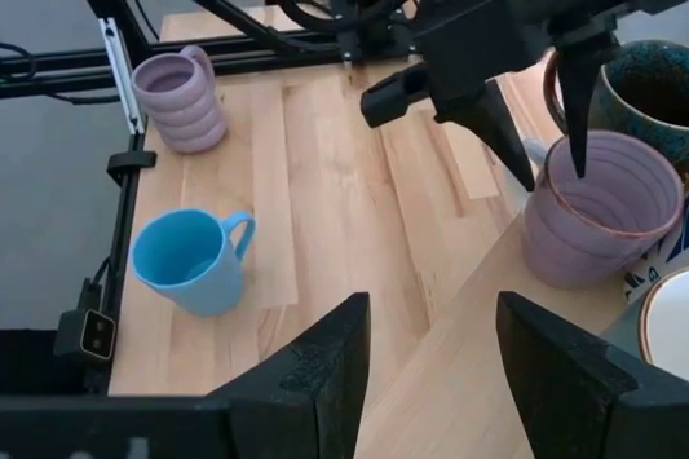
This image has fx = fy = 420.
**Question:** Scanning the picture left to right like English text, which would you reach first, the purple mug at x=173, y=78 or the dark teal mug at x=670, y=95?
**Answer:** the purple mug

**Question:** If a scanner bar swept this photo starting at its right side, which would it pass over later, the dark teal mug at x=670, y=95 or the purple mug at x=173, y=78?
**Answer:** the purple mug

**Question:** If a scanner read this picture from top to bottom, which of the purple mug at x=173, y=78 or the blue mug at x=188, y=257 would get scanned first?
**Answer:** the purple mug

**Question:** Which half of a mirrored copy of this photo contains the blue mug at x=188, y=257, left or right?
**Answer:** right

